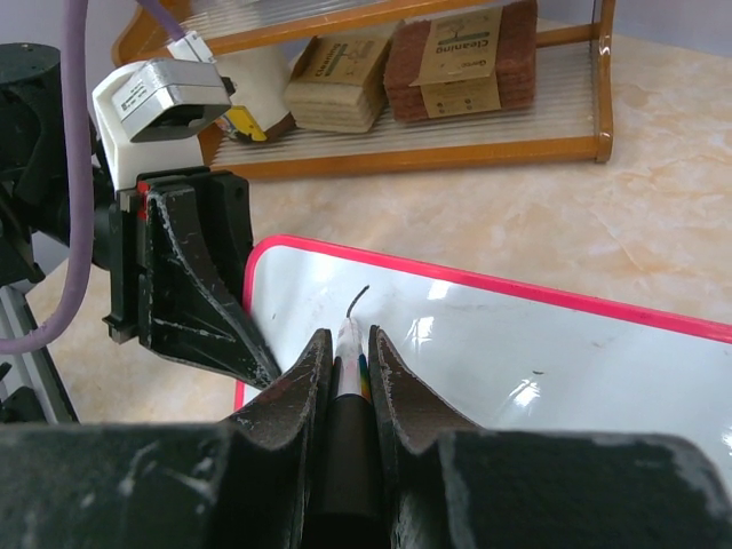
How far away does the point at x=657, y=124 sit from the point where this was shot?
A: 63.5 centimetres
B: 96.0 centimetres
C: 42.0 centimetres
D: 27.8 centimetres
C
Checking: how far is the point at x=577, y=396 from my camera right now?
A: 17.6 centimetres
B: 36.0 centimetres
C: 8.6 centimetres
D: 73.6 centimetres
A
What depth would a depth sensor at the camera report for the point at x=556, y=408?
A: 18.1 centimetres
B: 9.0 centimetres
A
